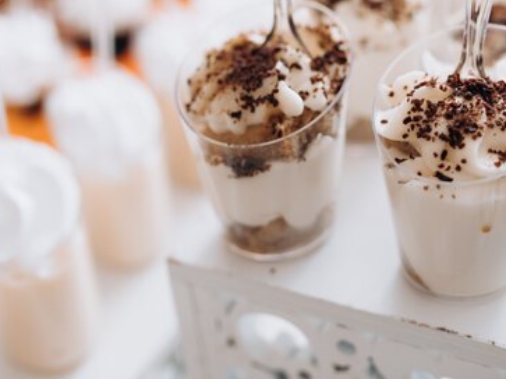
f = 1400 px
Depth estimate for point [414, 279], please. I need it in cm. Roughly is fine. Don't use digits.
forty-four centimetres

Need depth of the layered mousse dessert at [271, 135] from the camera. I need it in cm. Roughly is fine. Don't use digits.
forty-two centimetres

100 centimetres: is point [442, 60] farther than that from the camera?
no

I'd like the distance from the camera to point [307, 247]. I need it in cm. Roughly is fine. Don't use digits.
forty-five centimetres

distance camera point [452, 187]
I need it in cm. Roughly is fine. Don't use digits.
thirty-nine centimetres

